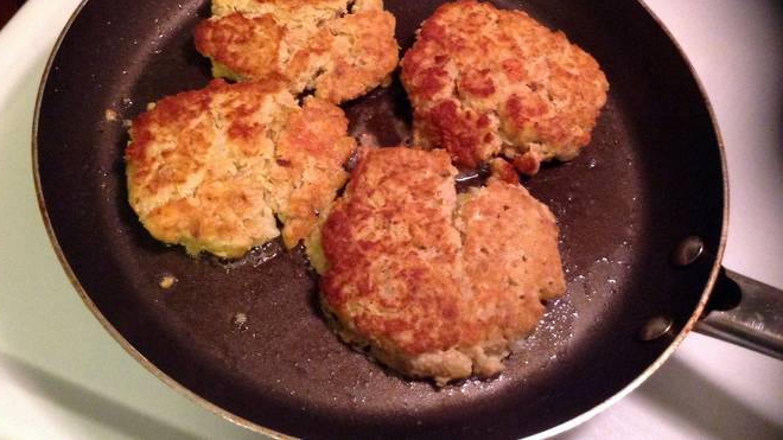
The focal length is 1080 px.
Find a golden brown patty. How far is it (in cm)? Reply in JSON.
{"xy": [435, 263], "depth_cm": 43.8}
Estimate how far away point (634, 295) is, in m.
0.456
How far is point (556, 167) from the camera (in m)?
0.488
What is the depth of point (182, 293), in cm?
44.8
